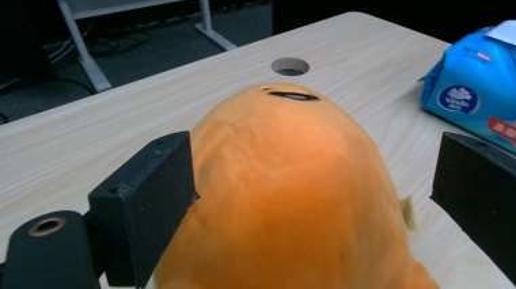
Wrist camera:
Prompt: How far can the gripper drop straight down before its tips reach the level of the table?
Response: 0.109 metres

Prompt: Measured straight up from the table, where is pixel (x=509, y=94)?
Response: 0.053 metres

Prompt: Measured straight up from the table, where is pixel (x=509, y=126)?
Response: 0.029 metres

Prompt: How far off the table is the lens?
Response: 0.188 metres

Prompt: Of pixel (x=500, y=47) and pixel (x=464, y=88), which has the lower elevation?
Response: pixel (x=464, y=88)

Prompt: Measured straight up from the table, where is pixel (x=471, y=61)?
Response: 0.065 metres

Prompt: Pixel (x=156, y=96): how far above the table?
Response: 0.000 metres

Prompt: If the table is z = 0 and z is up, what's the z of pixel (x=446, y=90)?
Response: 0.035 metres

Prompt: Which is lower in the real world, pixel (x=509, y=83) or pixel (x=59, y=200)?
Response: pixel (x=59, y=200)

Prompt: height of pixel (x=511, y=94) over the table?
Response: 0.053 metres

